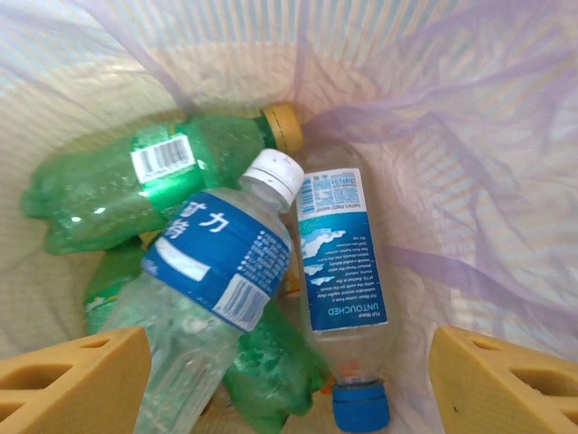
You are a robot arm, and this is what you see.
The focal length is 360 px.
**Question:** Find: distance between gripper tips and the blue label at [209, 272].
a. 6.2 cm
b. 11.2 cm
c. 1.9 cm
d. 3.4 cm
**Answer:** a

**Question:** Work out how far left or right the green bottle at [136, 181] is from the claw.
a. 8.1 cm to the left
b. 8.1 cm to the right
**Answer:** a

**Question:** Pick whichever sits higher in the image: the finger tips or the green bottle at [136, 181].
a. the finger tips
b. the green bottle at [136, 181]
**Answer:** b

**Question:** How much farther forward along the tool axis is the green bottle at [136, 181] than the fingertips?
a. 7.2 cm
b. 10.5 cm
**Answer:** b

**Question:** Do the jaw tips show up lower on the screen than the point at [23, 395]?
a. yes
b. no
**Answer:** b

